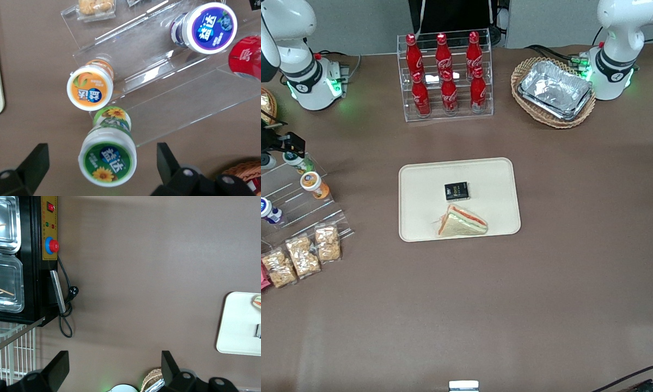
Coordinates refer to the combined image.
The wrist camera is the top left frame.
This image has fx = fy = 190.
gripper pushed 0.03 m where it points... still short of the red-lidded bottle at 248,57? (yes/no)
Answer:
Yes
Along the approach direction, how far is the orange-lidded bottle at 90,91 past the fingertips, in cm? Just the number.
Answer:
7.0
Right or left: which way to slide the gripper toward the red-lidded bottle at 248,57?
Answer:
right
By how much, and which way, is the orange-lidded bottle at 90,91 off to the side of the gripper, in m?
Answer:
left by 0.021
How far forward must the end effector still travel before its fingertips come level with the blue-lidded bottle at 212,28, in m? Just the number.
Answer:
0.059
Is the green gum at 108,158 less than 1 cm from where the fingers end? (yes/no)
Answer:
No
